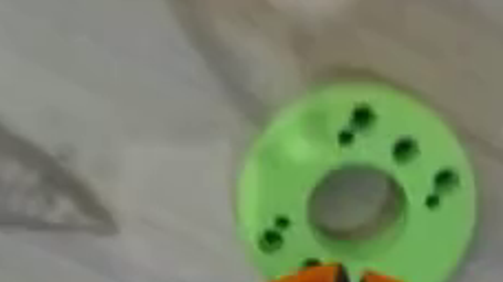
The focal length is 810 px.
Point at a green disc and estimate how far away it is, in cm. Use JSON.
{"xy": [356, 126], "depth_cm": 29.1}
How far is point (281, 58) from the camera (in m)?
0.298
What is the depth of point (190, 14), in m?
0.292
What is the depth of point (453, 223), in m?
0.304
